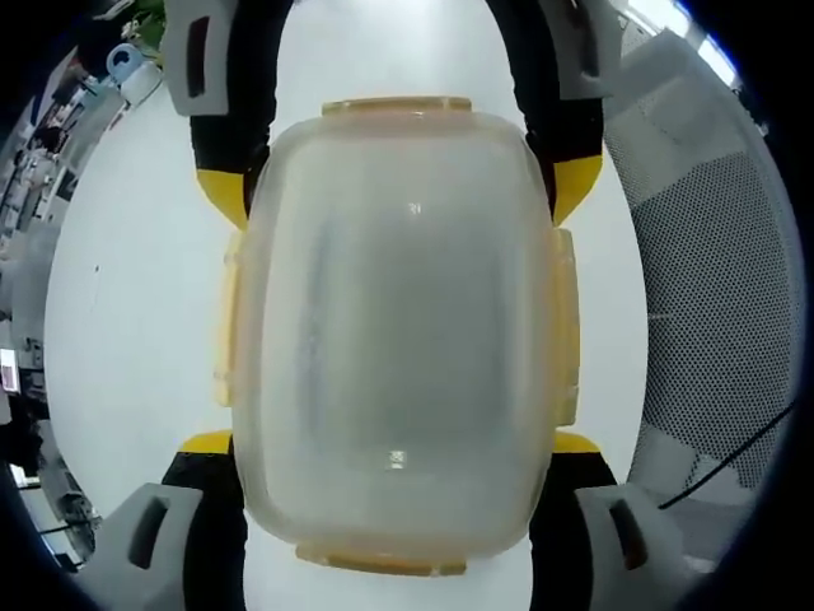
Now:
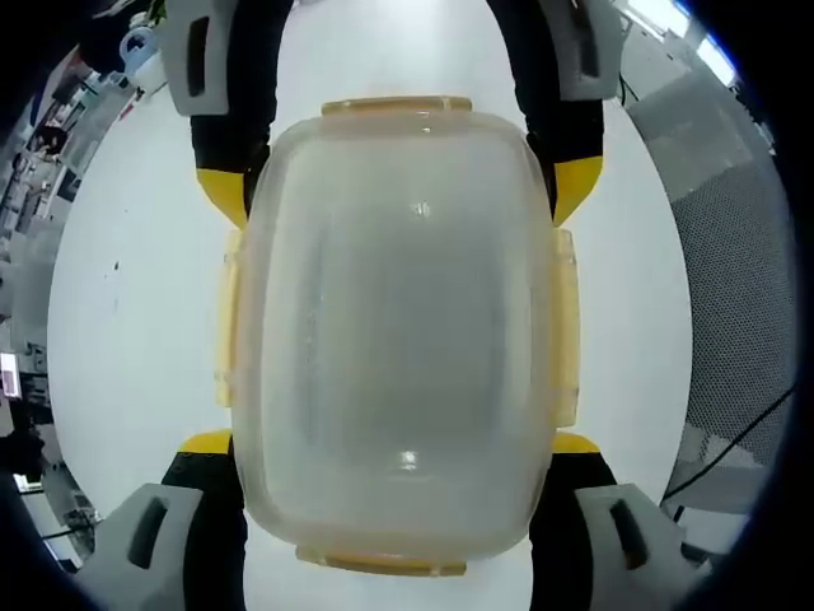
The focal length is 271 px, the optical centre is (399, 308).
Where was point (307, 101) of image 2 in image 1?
hidden
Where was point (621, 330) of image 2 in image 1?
hidden
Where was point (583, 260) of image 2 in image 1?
hidden
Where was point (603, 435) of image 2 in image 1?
hidden
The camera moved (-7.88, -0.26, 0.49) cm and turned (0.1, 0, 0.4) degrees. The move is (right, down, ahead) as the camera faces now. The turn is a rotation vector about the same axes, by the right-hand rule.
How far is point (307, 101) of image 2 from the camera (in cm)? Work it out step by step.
Match in image 1: hidden, so can't triangulate
Depth ≈ 18.3 cm
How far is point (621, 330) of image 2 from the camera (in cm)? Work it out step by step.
Match in image 1: hidden, so can't triangulate
Depth ≈ 13.6 cm
